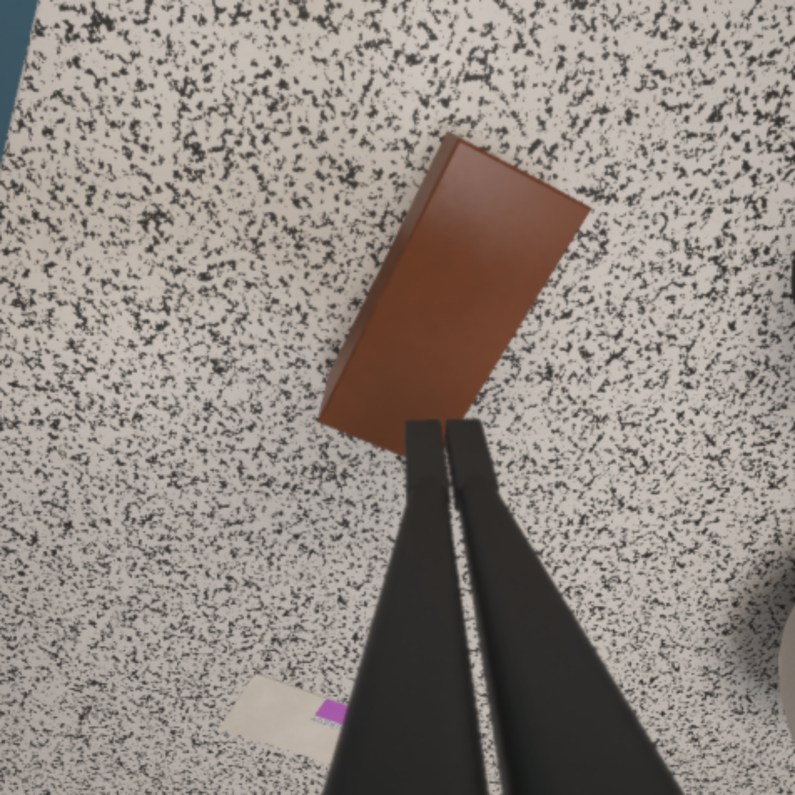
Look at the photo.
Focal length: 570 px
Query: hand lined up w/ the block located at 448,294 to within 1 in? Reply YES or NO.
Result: YES
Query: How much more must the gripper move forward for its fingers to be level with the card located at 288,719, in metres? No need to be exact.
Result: About 0.11 m
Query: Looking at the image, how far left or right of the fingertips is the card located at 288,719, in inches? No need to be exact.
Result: Left: 3 in
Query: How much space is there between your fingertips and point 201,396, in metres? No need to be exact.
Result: About 0.15 m
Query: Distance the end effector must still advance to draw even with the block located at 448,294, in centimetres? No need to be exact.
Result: About 7 cm
